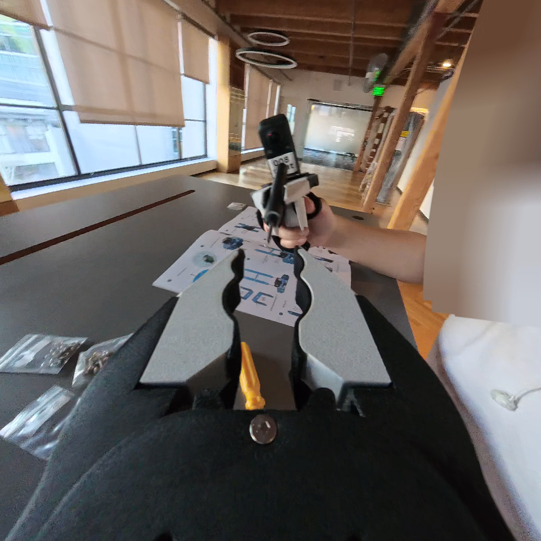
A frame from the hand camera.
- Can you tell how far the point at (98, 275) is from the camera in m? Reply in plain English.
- The camera is separated from the point at (98, 275) by 0.330 m.
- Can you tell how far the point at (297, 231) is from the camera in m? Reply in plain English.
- The camera is separated from the point at (297, 231) by 0.319 m.
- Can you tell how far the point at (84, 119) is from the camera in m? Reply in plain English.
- The camera is separated from the point at (84, 119) by 3.038 m.
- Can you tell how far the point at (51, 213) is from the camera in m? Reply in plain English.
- The camera is separated from the point at (51, 213) by 0.477 m.
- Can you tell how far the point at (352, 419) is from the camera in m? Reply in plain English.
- The camera is separated from the point at (352, 419) by 0.051 m.
